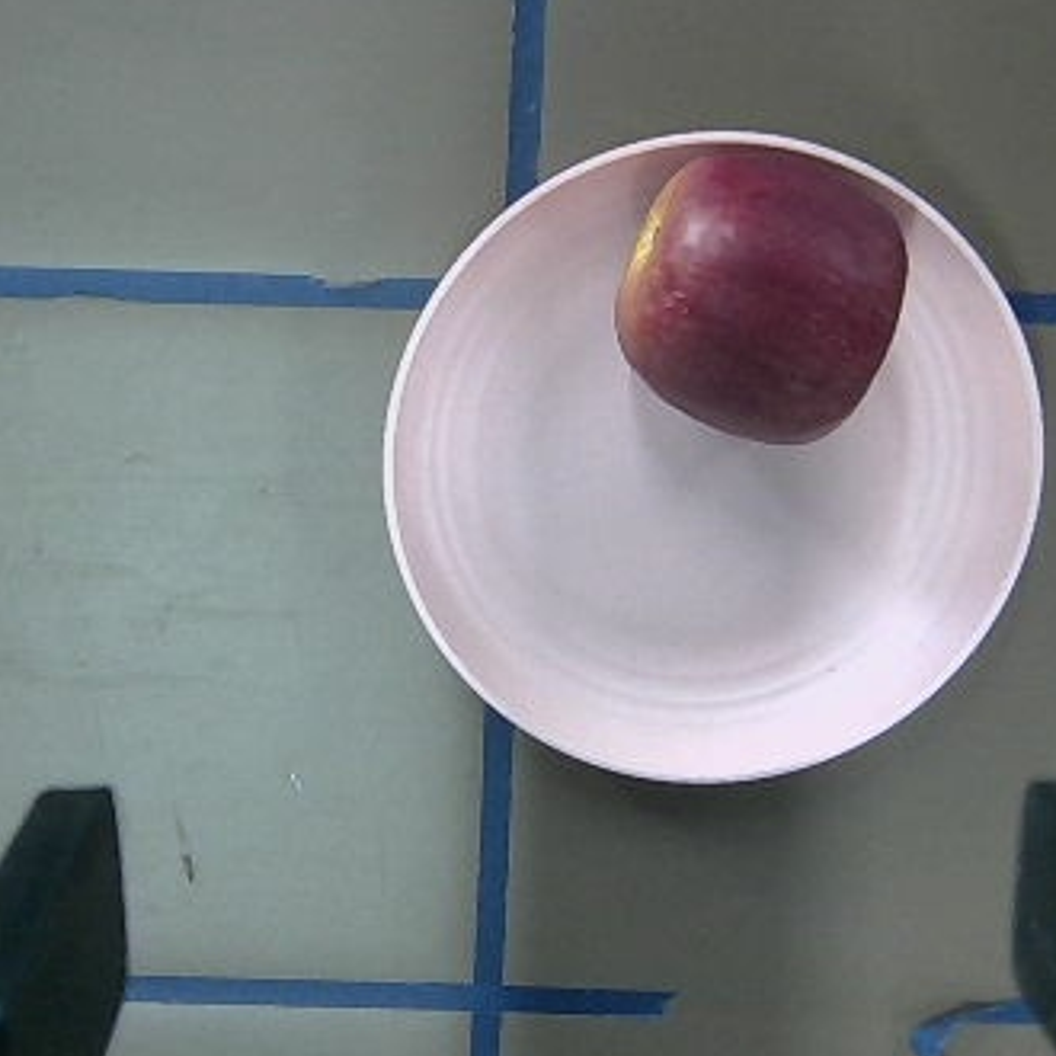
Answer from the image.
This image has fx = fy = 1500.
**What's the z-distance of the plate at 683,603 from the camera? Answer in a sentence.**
From the lens, the plate at 683,603 is about 47.8 cm away.

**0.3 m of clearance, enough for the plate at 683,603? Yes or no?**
yes

